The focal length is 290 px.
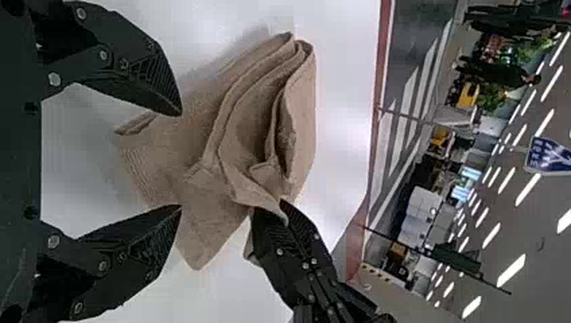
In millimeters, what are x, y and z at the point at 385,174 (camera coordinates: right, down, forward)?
(1772, 248, 5159)

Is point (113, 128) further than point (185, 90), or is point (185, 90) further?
point (185, 90)

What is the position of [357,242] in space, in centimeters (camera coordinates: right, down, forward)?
(130.2, 149.8, 527.5)

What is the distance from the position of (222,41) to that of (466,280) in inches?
297.99

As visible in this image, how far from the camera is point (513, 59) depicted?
6795 millimetres

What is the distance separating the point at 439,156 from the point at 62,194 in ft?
28.337

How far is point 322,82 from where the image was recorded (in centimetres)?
42.3

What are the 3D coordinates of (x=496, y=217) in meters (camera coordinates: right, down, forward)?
(4.599, 1.248, 6.309)

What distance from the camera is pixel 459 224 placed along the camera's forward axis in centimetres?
745.4

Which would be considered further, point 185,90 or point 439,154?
point 439,154

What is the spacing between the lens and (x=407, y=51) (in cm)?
365.0

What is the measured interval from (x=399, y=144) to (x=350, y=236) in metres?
1.892

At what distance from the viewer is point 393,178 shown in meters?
5.974

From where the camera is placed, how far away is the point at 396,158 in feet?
18.041

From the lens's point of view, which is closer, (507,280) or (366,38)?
(366,38)

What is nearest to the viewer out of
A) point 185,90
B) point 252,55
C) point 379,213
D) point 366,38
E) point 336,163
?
point 185,90

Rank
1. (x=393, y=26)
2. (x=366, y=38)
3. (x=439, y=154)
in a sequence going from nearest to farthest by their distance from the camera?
(x=366, y=38) → (x=393, y=26) → (x=439, y=154)

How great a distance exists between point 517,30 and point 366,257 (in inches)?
215.06

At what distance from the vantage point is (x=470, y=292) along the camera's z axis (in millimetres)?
5739

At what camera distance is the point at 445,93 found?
23.975ft

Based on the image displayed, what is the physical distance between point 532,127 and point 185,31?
8444 mm

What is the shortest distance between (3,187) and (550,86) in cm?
891.3

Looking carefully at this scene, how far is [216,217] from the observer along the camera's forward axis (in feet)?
0.962
